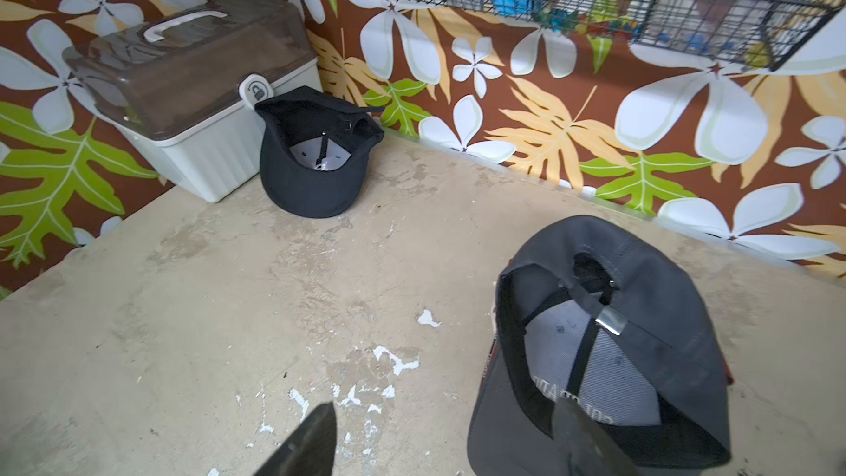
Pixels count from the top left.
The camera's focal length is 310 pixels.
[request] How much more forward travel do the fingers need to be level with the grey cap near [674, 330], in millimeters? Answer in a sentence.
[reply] In the gripper's forward direction, the gap from the tips to the grey cap near [674, 330] measures 138 millimeters.
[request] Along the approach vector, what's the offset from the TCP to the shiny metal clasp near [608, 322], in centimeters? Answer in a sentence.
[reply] The axial distance from the jaws to the shiny metal clasp near [608, 322] is 16.3 centimeters.
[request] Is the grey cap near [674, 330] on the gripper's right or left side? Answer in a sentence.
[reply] For alignment with the grey cap near [674, 330], the direction of travel is right.
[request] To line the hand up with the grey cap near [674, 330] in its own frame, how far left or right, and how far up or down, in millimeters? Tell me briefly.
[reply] It's 189 millimeters right and 88 millimeters down.
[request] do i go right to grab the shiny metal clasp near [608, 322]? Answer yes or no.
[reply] Yes
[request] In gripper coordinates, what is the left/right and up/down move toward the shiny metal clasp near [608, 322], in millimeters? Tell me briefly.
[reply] It's 149 millimeters right and 101 millimeters down.
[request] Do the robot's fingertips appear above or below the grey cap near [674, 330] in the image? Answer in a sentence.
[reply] In the image, the robot's fingertips are below the grey cap near [674, 330].
